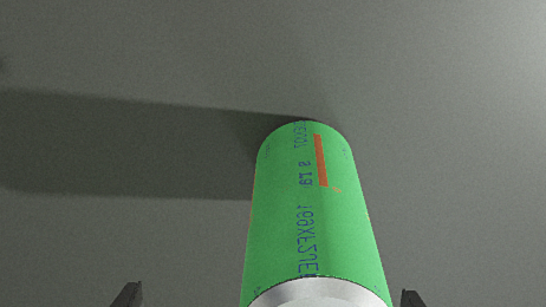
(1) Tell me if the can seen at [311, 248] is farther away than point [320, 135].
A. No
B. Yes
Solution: A
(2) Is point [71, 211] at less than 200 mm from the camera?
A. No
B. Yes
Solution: A
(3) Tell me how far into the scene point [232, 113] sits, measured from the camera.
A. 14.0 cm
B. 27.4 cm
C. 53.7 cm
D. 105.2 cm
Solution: B
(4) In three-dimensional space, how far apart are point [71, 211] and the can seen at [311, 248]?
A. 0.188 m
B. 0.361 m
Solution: A
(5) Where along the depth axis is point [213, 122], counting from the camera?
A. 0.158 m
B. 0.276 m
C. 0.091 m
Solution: B
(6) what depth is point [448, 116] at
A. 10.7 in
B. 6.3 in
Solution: A
